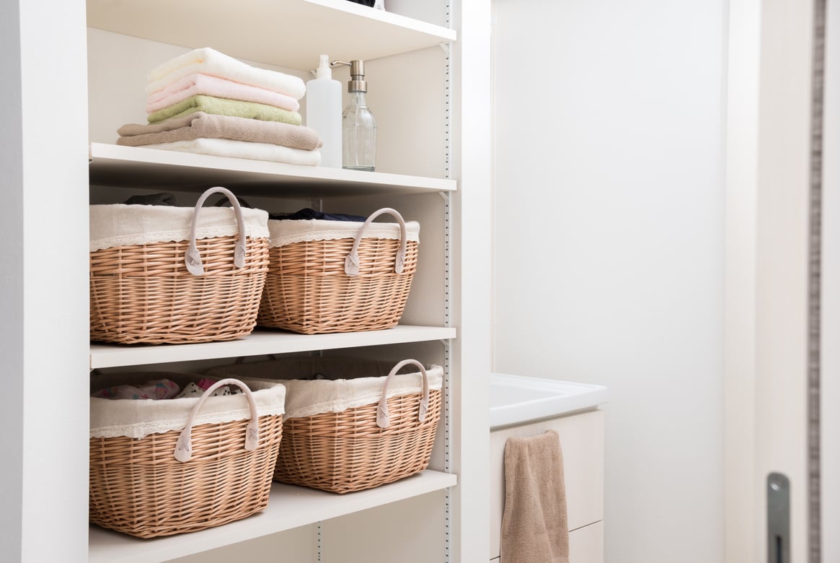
Compute the depth of the white folded towel at [244, 150] in camera coordinates.
[a] 6 ft
[b] 65 ft
[c] 14 ft
[d] 30 ft
Answer: [a]
Compute the depth of the brown folded towel at [219, 132] in camera coordinates.
[a] 6 ft
[b] 4 ft
Answer: [a]
Compute the depth of the beige fabric basket liner at [329, 390] in camera coordinates.
[a] 7 ft
[b] 30 ft
[c] 11 ft
[d] 18 ft
Answer: [a]
Compute the depth of the white plastic pump bottle in camera coordinates.
[a] 11 ft
[b] 7 ft
[c] 4 ft
Answer: [b]
Compute the depth of the wicker basket at [352, 420] in camera coordinates.
[a] 4 ft
[b] 11 ft
[c] 19 ft
[d] 7 ft
Answer: [d]
Compute the depth of the spot at [236, 463] in camera coordinates.
[a] 12 ft
[b] 6 ft
Answer: [b]
The spot at [826, 154] and the green folded towel at [226, 109]: which one is nearer to the camera?
[a] the green folded towel at [226, 109]
[b] the spot at [826, 154]
Answer: [b]
Depth of the spot at [262, 138] from the viewer?
[a] 13 ft
[b] 6 ft
Answer: [b]
